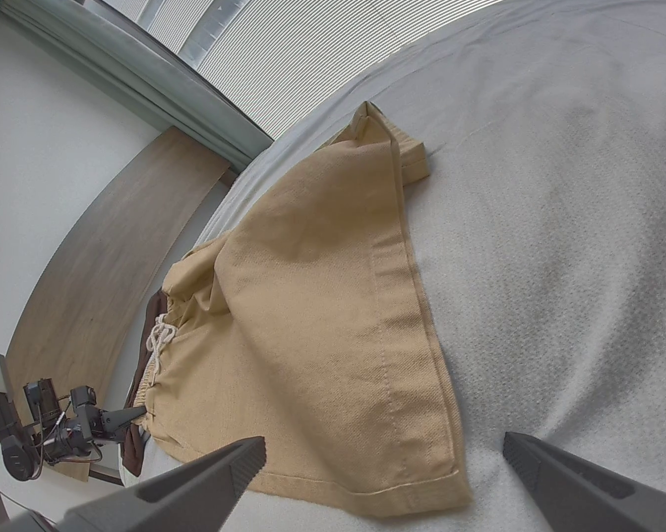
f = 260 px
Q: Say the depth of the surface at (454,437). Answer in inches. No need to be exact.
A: approx. 3in
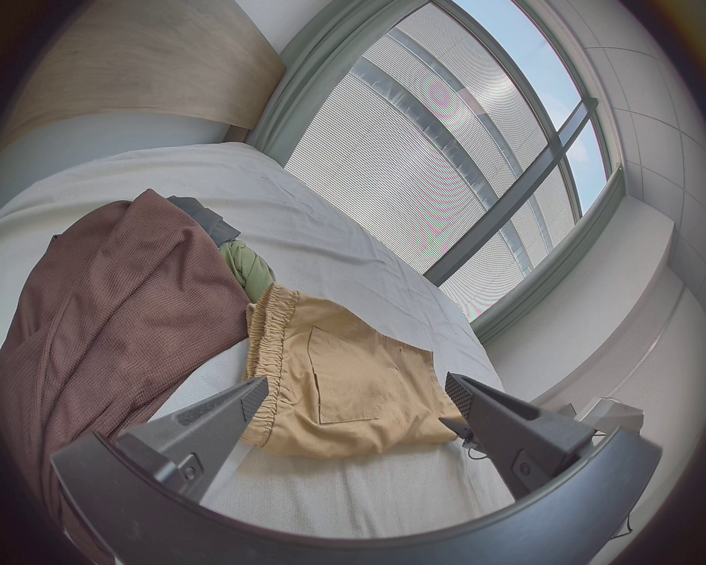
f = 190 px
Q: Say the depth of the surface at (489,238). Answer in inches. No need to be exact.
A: approx. 48in
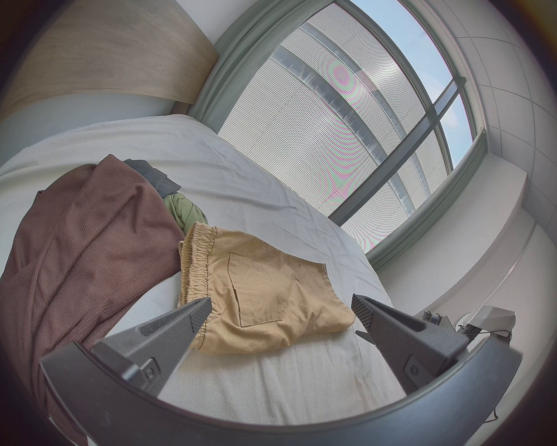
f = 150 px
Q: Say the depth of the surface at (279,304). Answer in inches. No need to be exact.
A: approx. 10in
